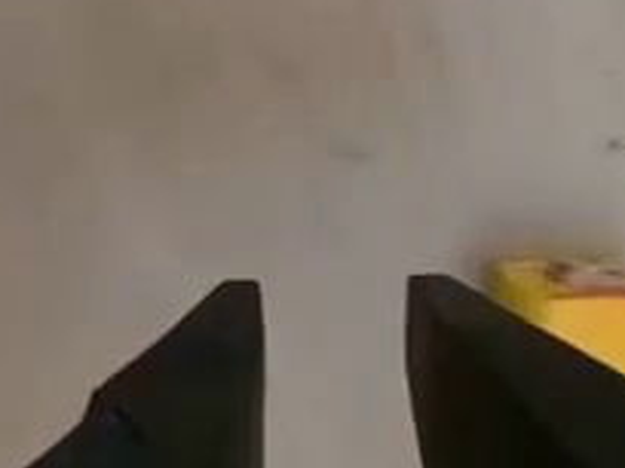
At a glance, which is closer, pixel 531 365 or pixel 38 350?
pixel 531 365

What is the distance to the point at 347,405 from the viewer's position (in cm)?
16.2

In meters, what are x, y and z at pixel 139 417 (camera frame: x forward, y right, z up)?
(0.071, -0.013, -0.013)

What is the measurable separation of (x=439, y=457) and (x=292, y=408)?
0.217 feet

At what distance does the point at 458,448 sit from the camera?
9.1 centimetres

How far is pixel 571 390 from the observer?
3.15 inches

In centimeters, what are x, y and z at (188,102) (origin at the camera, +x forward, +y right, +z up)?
(13.7, -1.8, 1.9)

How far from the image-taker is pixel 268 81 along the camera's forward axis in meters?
0.14

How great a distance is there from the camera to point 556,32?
0.14m

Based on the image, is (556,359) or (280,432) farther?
(280,432)

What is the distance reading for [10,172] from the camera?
135mm

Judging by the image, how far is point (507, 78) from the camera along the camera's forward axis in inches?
5.75

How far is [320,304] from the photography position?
15.4cm

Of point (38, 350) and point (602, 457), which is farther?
point (38, 350)

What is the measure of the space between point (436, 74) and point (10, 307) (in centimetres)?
7.1

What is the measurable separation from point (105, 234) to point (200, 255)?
1.4cm

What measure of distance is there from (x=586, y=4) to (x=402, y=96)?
3.0cm

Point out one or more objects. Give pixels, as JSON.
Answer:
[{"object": "lone yellow block", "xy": [577, 316]}]
